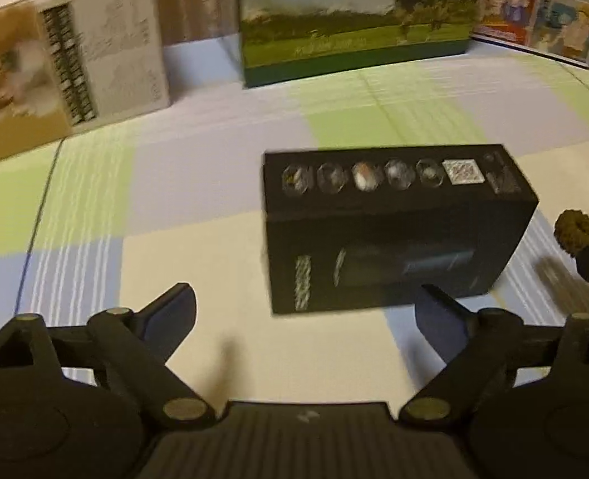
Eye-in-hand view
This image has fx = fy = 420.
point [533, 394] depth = 6 centimeters
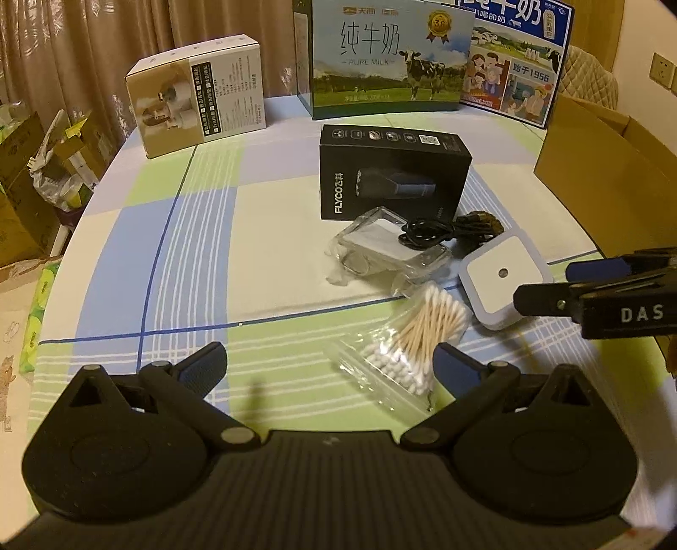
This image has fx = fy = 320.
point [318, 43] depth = 35 centimeters
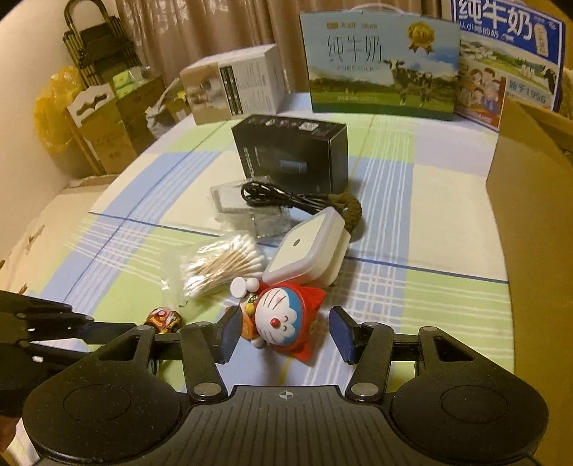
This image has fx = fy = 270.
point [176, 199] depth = 35 centimeters
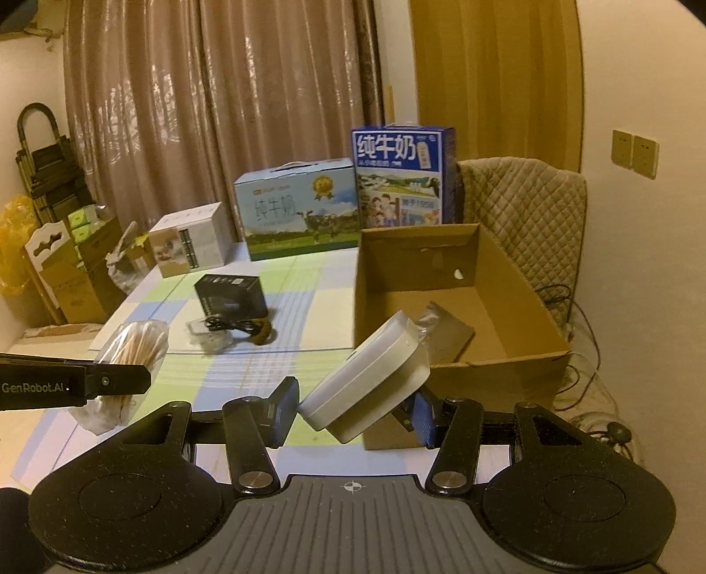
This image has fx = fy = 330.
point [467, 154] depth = 76 centimeters
